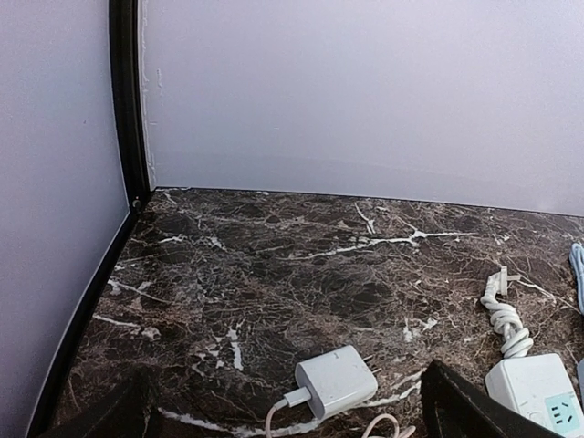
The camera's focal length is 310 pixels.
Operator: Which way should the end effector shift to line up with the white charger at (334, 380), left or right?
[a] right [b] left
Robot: a
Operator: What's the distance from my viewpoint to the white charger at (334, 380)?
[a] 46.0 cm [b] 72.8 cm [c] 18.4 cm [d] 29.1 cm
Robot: c
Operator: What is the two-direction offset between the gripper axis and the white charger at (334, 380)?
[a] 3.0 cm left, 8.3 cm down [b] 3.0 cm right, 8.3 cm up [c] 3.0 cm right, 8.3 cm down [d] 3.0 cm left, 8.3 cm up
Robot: c
